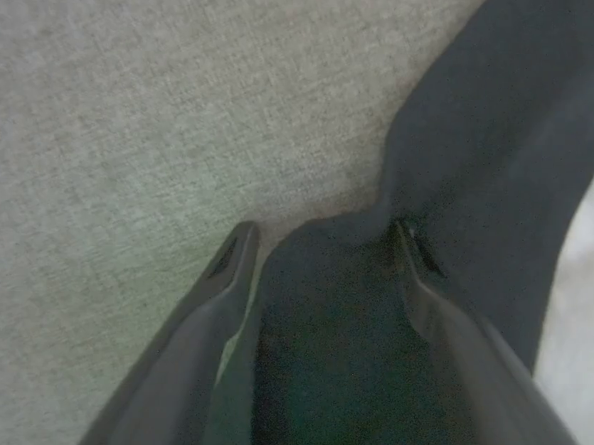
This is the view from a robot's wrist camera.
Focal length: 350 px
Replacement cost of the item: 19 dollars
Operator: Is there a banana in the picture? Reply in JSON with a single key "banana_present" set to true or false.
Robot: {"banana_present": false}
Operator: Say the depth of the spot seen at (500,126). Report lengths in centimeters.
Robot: 9.9 centimetres.
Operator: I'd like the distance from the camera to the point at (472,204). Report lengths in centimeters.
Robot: 10.5 centimetres.
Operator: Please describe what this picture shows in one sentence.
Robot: A gripper's dark fingers reach in from the bottom over a piece of dark cloth lying on a grey, woven-looking surface, with a pale area at the right edge.
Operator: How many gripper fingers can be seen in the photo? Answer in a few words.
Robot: Two gripper fingers
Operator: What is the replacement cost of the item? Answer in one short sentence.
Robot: The replacement cost is 19 dollars.
